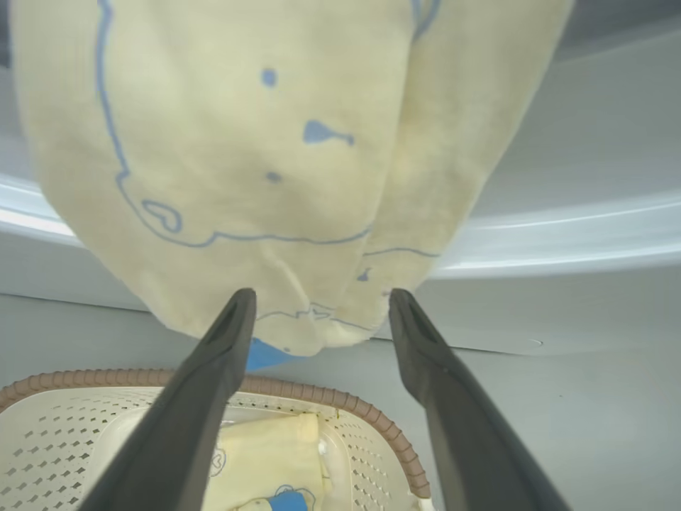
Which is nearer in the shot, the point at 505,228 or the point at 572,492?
the point at 505,228

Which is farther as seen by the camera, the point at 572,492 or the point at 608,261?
the point at 572,492

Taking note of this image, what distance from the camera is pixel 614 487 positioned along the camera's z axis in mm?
394

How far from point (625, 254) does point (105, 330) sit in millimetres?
379

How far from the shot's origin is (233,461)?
28.9 cm

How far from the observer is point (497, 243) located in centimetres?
13.1

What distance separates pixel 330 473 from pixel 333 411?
0.223ft

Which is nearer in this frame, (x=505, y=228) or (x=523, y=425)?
(x=505, y=228)

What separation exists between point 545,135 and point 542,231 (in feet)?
0.135

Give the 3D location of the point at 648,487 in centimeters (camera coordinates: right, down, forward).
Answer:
(36.0, 27.2, 40.2)

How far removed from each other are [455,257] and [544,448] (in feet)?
1.245

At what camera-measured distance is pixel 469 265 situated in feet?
0.450

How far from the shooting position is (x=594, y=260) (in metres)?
0.121

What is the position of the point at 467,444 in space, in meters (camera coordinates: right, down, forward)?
(0.023, 0.035, 0.065)

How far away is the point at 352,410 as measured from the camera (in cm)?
22.1

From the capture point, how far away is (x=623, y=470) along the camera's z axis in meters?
0.402

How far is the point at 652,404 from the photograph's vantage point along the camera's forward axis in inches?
16.82

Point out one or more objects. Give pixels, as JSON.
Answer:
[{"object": "small cream perforated plastic basket", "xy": [83, 379]}, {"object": "soft cream-yellow fabric garment", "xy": [240, 142]}]
